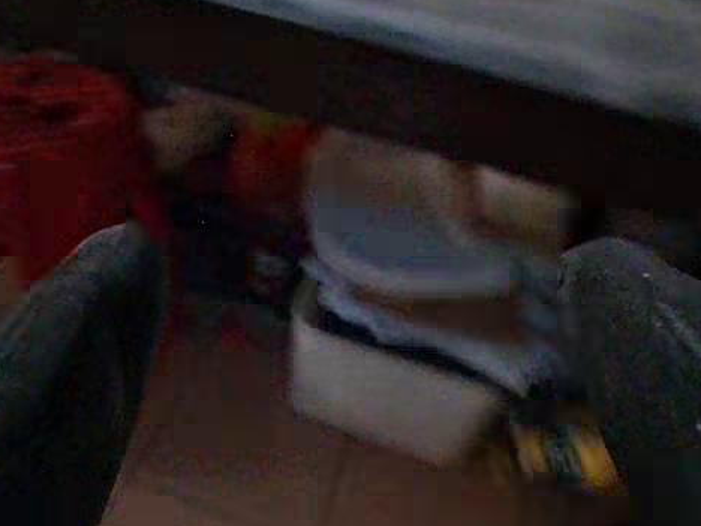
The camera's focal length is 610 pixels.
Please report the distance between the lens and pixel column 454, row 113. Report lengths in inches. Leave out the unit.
14.7
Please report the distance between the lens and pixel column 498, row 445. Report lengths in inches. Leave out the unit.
36.6
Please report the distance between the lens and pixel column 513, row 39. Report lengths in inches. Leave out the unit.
13.3
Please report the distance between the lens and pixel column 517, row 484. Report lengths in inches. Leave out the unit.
35.5
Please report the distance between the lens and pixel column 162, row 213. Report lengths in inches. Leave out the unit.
31.4
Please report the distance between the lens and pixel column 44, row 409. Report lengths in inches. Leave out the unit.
2.4
